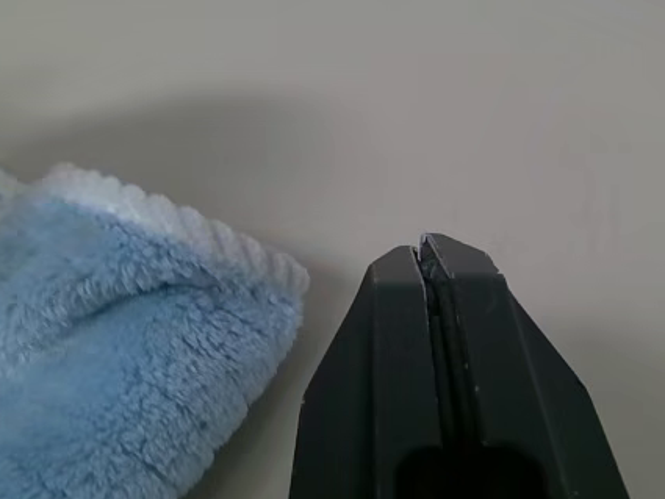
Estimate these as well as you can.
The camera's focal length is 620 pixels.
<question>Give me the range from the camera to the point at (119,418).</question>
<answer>The depth is 3.9 in.</answer>
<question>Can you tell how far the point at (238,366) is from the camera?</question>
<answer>Close to 4.1 in.</answer>
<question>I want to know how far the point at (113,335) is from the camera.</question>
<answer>4.3 in from the camera.</answer>
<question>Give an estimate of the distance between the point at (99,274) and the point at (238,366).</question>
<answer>roughly 1.2 in</answer>
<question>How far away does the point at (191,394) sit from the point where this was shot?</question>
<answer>Estimated at 4.0 in.</answer>
